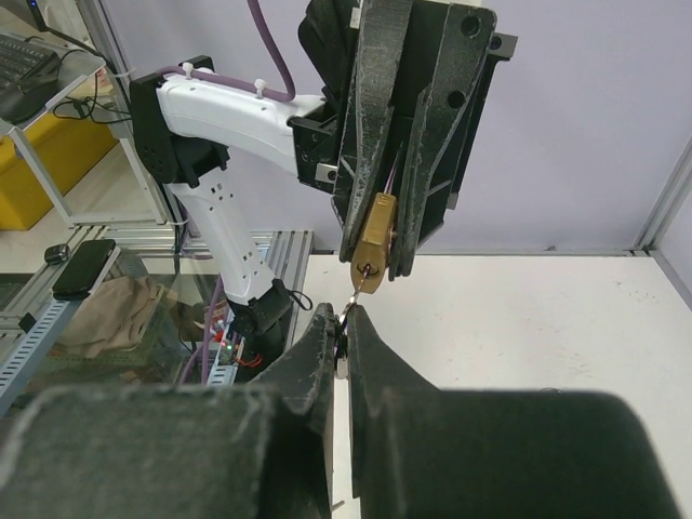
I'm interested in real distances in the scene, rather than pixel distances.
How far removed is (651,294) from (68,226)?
2611mm

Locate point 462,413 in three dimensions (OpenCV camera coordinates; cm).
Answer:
(0.9, 1.2, 3.3)

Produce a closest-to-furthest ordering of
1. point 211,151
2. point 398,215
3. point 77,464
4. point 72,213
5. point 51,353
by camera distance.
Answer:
point 77,464 < point 398,215 < point 211,151 < point 51,353 < point 72,213

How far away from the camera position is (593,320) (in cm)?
73.2

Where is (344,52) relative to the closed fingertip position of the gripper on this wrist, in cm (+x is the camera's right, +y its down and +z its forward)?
(-0.1, -15.5, 12.5)

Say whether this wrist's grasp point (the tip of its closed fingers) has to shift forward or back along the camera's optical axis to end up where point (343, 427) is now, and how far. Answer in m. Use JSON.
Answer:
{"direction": "back", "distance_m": 0.052}

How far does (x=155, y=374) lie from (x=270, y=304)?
23.30 inches

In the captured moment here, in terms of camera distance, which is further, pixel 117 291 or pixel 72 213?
pixel 72 213

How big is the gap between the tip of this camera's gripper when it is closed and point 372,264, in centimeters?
2.0

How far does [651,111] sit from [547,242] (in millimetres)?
316

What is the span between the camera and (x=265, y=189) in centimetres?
88.8

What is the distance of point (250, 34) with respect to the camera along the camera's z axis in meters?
0.676

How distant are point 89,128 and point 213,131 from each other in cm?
287.7

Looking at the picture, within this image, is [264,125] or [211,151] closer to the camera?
[264,125]

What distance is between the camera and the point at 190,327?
110.7 cm

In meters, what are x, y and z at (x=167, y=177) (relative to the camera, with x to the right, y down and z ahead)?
(-0.204, -0.096, 0.474)

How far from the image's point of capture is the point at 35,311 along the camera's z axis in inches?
31.64

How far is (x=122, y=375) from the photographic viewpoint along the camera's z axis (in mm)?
1002

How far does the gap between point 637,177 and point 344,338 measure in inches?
36.11

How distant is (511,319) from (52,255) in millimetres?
958

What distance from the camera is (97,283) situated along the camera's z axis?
85.2 centimetres

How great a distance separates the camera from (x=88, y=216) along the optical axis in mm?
2386

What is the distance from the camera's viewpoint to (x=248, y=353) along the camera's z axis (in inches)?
27.72

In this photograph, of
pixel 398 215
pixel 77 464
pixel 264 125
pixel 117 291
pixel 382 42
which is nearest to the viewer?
pixel 77 464

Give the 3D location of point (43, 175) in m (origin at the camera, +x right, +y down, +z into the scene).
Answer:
(-1.549, -0.442, 2.121)

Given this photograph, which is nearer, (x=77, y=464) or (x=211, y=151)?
(x=77, y=464)

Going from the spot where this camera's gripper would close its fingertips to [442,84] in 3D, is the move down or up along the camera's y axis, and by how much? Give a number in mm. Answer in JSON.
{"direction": "up", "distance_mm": 94}
